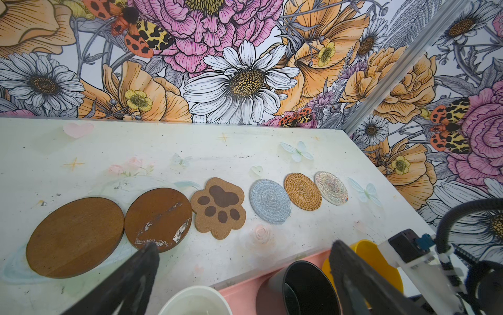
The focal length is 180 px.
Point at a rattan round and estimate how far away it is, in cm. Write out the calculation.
Pixel: (302, 192)
Edge pixels: (293, 173), (313, 210)
Size in pixels = √((313 - 293)² + (210 - 173)²) = 42 px
Physical size ≈ 10.6 cm
Depth = focal length · physical size / size in pixels = 180 · 10.6 / 42 = 45.4 cm
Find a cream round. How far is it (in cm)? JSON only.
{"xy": [331, 192], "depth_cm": 50.4}
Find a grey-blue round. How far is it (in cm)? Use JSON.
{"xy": [269, 201], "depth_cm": 41.4}
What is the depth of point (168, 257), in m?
0.29
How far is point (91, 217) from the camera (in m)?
0.28
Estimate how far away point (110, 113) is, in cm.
45.1
